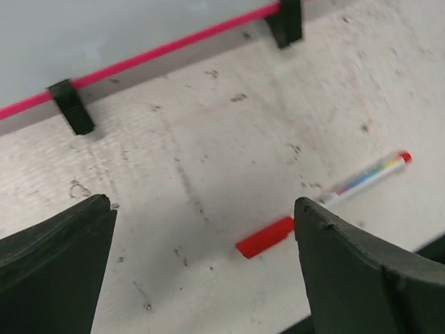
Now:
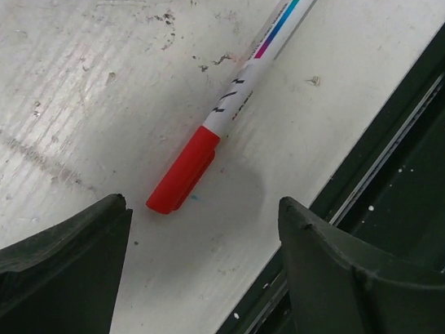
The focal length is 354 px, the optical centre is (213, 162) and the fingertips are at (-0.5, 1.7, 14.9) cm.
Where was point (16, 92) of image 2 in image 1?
[199, 145]
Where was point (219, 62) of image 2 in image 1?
[313, 186]
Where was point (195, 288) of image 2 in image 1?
[230, 322]
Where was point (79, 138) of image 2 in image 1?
[215, 187]
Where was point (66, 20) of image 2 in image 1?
[245, 123]
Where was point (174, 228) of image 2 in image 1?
[239, 270]
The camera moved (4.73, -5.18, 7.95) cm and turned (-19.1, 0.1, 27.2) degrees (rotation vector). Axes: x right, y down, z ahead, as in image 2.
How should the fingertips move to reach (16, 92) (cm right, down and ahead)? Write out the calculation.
Match in image 1: (199, 145)
Lens distortion: small
Corrected for the turn = (199, 145) rotated by (19.1, -0.1, -27.2) degrees = (162, 34)
Disparity in x = 162 - 16 = 146 px
Pixels from centre = 162 - 213 = -51 px
Depth = (focal length * move right - pixels from centre * move ahead) / disparity = (354 * 4.73 - (-51) * 7.95) / 146 = (1674.42 - (-405.45)) / 146 = 2079.87 / 146 = 14.2 cm
Right of the camera = (x - centre x) * depth / focal length = (16 - 213) * 14.2 / 354 = -7.9 cm
Down from the camera = (y - centre y) * depth / focal length = (92 - 162) * 14.2 / 354 = -2.8 cm
Offset = (right, down, depth) - fingertips = (-7.9, -2.8, 14.2) - (-0.5, 1.7, 14.9) = (-7.4, -4.5, -0.7) cm
Would the fingertips close on that exact spot? no
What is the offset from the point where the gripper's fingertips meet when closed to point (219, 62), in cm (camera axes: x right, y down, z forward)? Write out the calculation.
Match in image 1: (313, 186)
Lens distortion: small
Corrected for the turn = (313, 186) rotated by (19.1, -0.1, -27.2) degrees = (289, 18)
Disparity in x = 289 - 219 = 70 px
Pixels from centre = 289 - 213 = 76 px
Depth = (focal length * move right - pixels from centre * move ahead) / disparity = (354 * 4.73 - 76 * 7.95) / 70 = (1674.42 - 604.2) / 70 = 1070.22 / 70 = 15.3 cm
Right of the camera = (x - centre x) * depth / focal length = (219 - 213) * 15.3 / 354 = 0.3 cm
Down from the camera = (y - centre y) * depth / focal length = (62 - 162) * 15.3 / 354 = -4.3 cm
Offset = (right, down, depth) - fingertips = (0.3, -4.3, 15.3) - (-0.5, 1.7, 14.9) = (0.8, -6.0, 0.4) cm
Would the fingertips close on that exact spot? no
